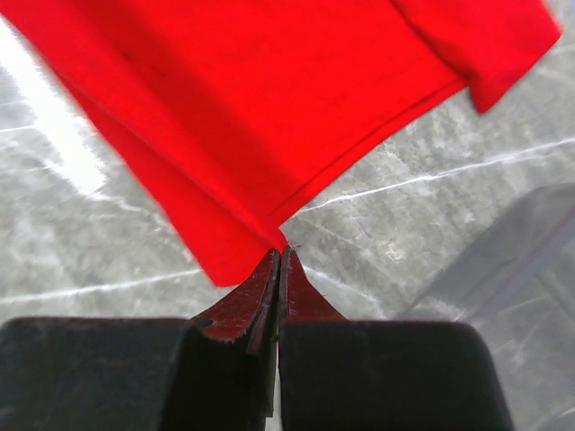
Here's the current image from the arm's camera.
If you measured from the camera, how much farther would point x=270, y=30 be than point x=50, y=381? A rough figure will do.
~0.19 metres.

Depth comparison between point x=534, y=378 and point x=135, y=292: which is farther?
Point x=534, y=378.

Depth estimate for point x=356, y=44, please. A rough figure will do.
~0.23 metres.

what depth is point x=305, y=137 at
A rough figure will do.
~0.23 metres.

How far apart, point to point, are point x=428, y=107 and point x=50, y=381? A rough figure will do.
~0.25 metres.

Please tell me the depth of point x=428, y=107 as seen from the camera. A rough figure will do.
~0.24 metres.

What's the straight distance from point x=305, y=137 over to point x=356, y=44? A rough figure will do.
~0.07 metres.

